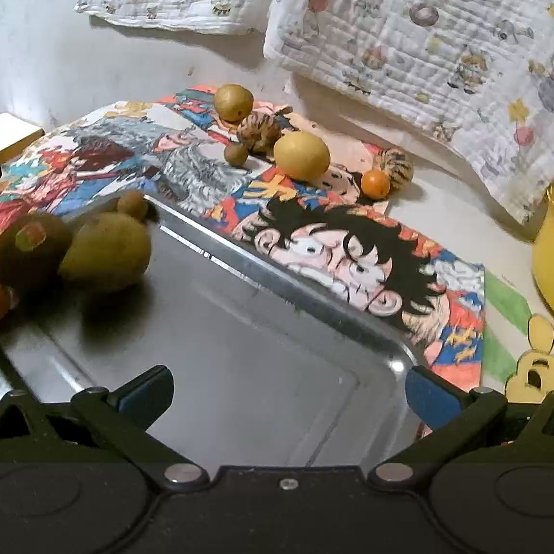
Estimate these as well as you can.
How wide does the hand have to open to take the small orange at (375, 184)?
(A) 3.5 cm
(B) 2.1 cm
A
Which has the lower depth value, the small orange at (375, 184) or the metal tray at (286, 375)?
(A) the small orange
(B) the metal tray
B
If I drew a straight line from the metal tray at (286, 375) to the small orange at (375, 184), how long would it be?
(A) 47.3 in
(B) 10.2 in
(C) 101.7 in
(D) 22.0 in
B
